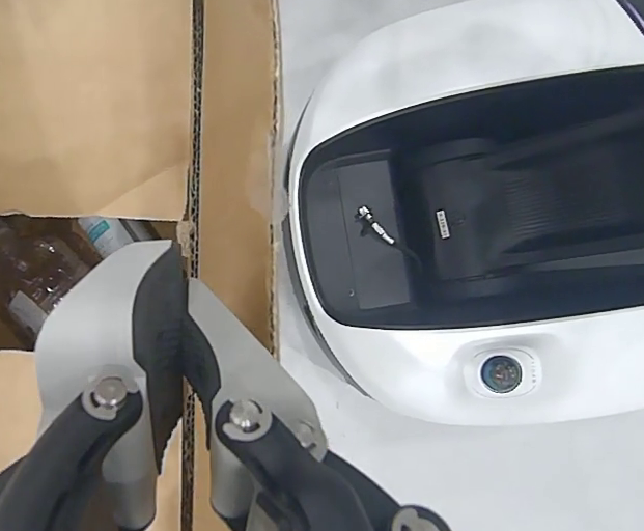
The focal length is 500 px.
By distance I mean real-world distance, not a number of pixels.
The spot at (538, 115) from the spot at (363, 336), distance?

About 38.4 cm.

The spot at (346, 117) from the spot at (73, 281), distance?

About 49.6 cm.

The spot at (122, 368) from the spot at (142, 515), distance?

About 3.0 cm.

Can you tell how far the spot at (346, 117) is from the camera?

About 71.9 cm.

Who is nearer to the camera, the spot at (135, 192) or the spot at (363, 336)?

The spot at (135, 192).

